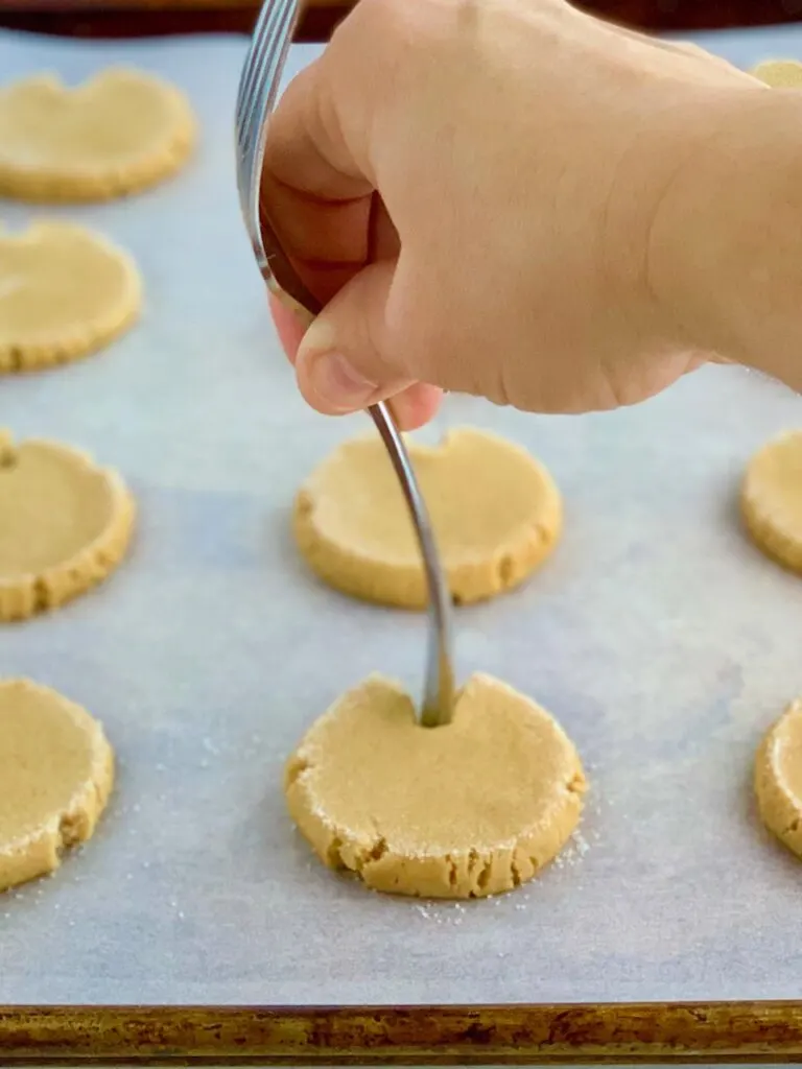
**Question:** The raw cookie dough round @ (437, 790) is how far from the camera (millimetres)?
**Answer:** 412 millimetres

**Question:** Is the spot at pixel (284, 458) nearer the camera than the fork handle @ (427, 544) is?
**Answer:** no

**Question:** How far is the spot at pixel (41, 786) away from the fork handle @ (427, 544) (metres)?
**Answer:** 0.095 metres

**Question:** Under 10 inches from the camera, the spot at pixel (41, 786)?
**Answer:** no

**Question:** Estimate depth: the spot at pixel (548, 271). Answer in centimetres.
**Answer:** 32.0 centimetres

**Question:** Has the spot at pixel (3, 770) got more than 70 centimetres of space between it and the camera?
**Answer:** no

